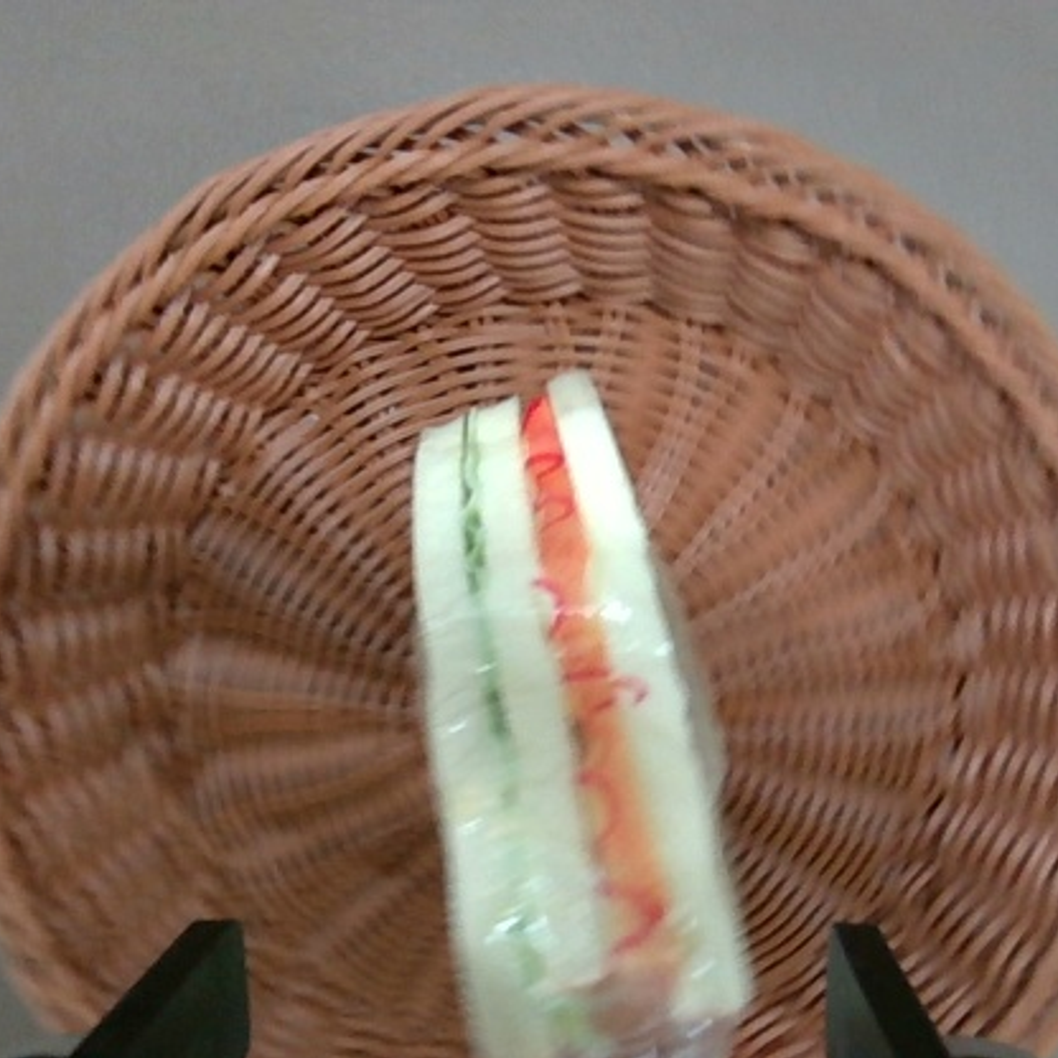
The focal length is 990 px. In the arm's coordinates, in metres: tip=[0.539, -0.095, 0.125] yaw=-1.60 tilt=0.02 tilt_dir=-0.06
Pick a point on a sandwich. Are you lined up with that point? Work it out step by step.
Sandwich: pixel (573, 766)
Where the gripper would land: (546, 925)
Gap right in the image ≈ 0.004 m
Gap up in the image ≈ 0.024 m
Image right, in the arm's axes = (cos(yaw), sin(yaw)) = (cos(-1.60), sin(-1.60)) = (-0.029, -1.000)
Image up, in the arm's axes = (-sin(yaw), cos(yaw)) = (1.000, -0.029)
Move = gap right × image right + gap up × image up = 0.004 × (-0.029, -1.000) + 0.024 × (1.000, -0.029) = (0.024, -0.005) m
Goal = tip + move = (0.539, -0.095) + (0.024, -0.005) = (0.563, -0.100) m
Length of the move = √(0.024² + (-0.005)²) = 0.025 m
Lined up (within 0.02 m)? 0.025 ≥ 0.02, so no
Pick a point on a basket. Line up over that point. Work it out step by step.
Basket: pixel (156, 459)
Where the gripper would land: (546, 925)
Gap right in the image ≈ -0.103 m
Gap up in the image ≈ 0.081 m
Image right, in the arm's axes = (cos(yaw), sin(yaw)) = (cos(-1.60), sin(-1.60)) = (-0.029, -1.000)
Image up, in the arm's axes = (-sin(yaw), cos(yaw)) = (1.000, -0.029)
Move = gap right × image right + gap up × image up = -0.103 × (-0.029, -1.000) + 0.081 × (1.000, -0.029) = (0.084, 0.101) m
Goal = tip + move = (0.539, -0.095) + (0.084, 0.101) = (0.623, 0.006) m
Length of the move = √(0.084² + 0.101²) = 0.131 m
Lined up to begin with (within 0.02 m)? 0.131 ≥ 0.02, so no
